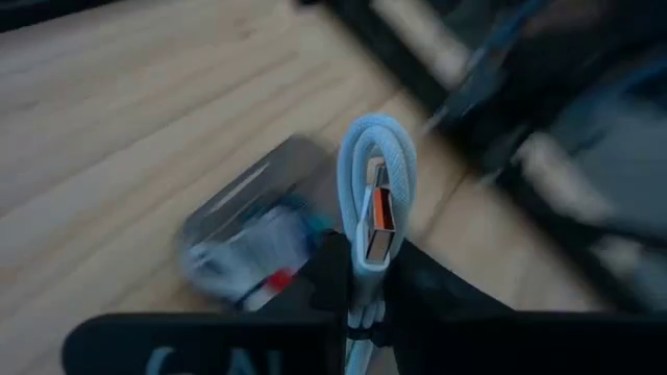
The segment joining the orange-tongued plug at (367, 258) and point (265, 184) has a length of 25.0cm.
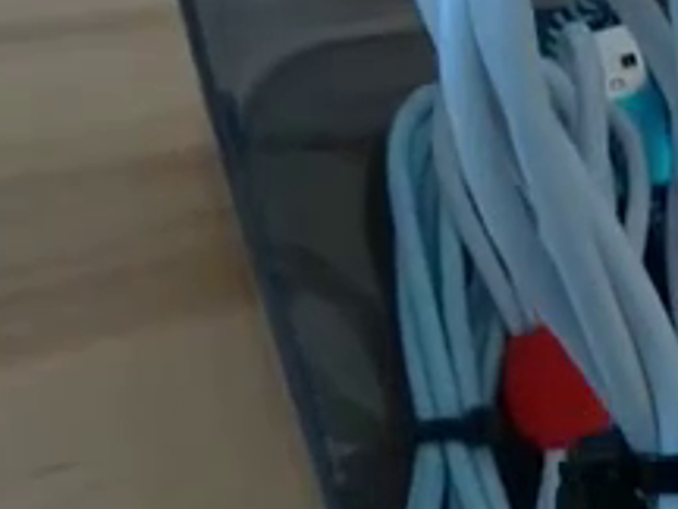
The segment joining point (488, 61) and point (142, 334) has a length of 10.7cm.
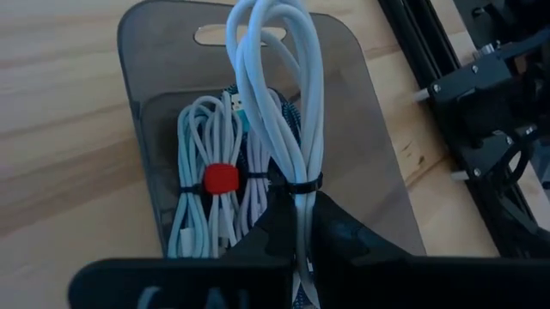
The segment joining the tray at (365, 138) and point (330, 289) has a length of 23.3cm.
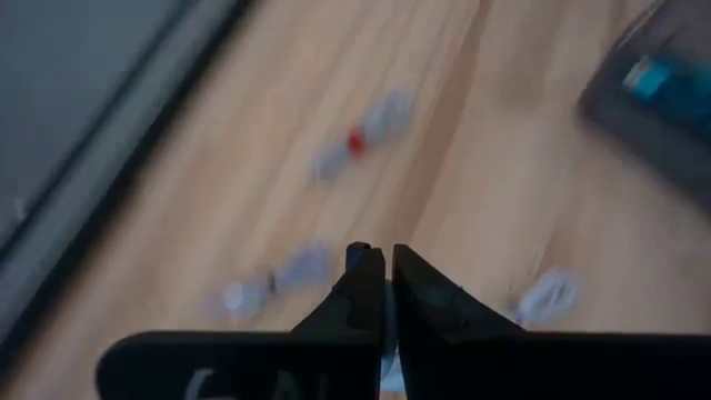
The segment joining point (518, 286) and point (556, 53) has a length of 25.7cm.
